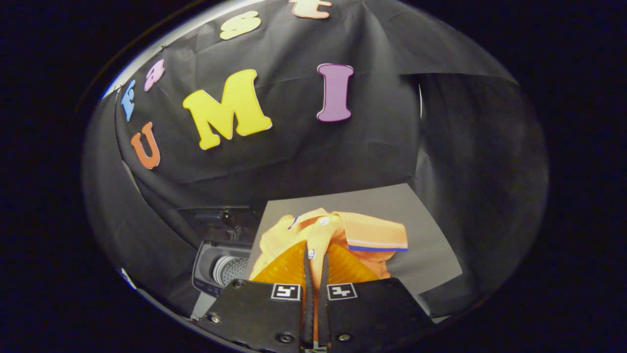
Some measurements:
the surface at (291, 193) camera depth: 80.9 cm
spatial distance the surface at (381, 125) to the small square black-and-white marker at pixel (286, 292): 68.3 cm
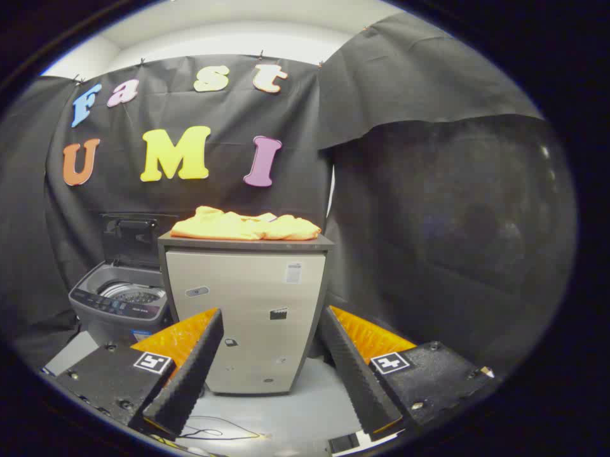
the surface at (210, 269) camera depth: 39.5 cm
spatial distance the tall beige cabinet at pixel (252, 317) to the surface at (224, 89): 117.6 cm
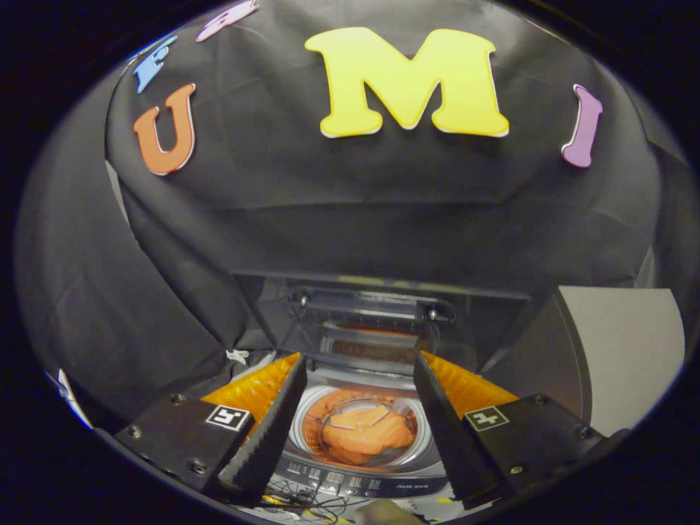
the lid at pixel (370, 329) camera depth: 28.3 cm
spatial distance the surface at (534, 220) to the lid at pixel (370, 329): 52.3 cm
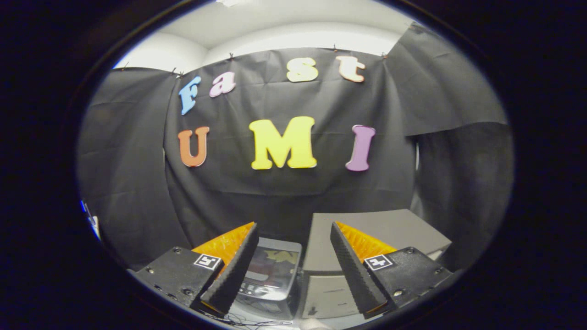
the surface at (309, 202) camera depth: 39.4 cm
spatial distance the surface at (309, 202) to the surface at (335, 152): 16.9 cm
